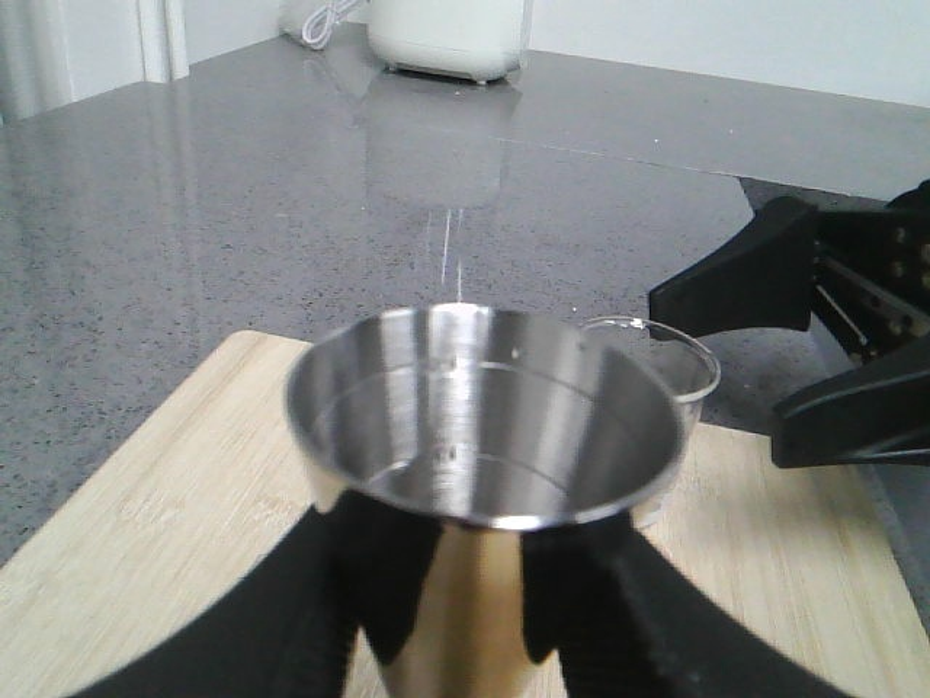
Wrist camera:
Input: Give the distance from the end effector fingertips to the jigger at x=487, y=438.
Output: 0.6 inches
